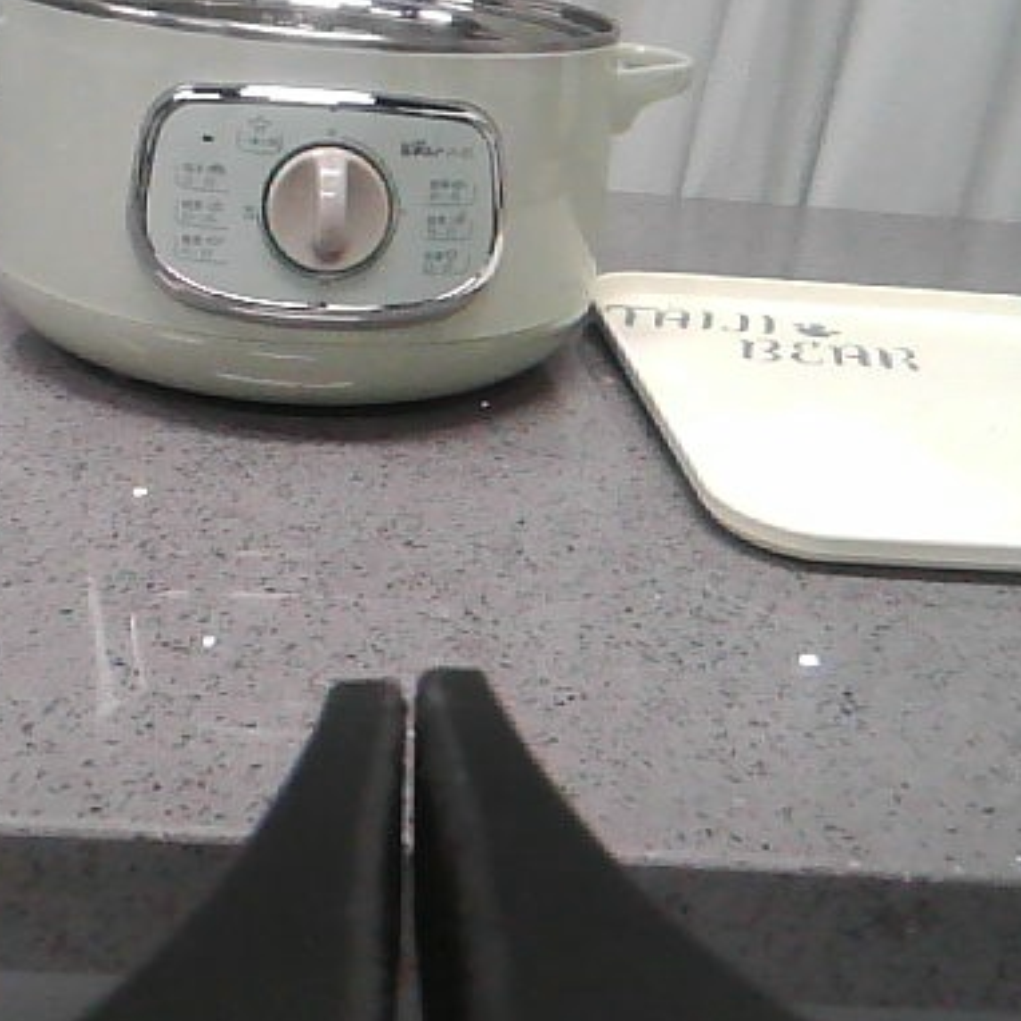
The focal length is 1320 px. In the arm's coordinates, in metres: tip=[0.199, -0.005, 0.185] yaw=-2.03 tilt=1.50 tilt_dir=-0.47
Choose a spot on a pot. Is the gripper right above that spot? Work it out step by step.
Pot: pixel (279, 180)
Going straight down, the gripper lands: below the image
Error right in the image ≈ -0.028 m
Error up in the image ≈ 0.306 m
Image right, in the arm's axes = (cos(yaw), sin(yaw)) = (cos(-2.03), sin(-2.03)) = (-0.443, -0.896)
Image up, in the arm's axes = (-sin(yaw), cos(yaw)) = (0.896, -0.443)
Move = error right × image right + error up × image up = -0.028 × (-0.443, -0.896) + 0.306 × (0.896, -0.443) = (0.287, -0.110) m
New position = tip + move = (0.199, -0.005) + (0.287, -0.110) = (0.486, -0.115) m
Length of the move = √(0.287² + (-0.110)²) = 0.307 m
Lined up (within 0.02 m)? 0.307 ≥ 0.02, so no
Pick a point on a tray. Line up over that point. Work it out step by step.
Tray: pixel (843, 420)
Going straight down, the gripper lands: below the image
Error right in the image ≈ 0.190 m
Error up in the image ≈ 0.358 m
Image right, in the arm's axes = (cos(yaw), sin(yaw)) = (cos(-2.03), sin(-2.03)) = (-0.443, -0.896)
Image up, in the arm's axes = (-sin(yaw), cos(yaw)) = (0.896, -0.443)
Move = error right × image right + error up × image up = 0.190 × (-0.443, -0.896) + 0.358 × (0.896, -0.443) = (0.237, -0.329) m
New position = tip + move = (0.199, -0.005) + (0.237, -0.329) = (0.436, -0.334) m
Length of the move = √(0.237² + (-0.329)²) = 0.405 m
Lined up before moving (within 0.02 m)? 0.405 ≥ 0.02, so no
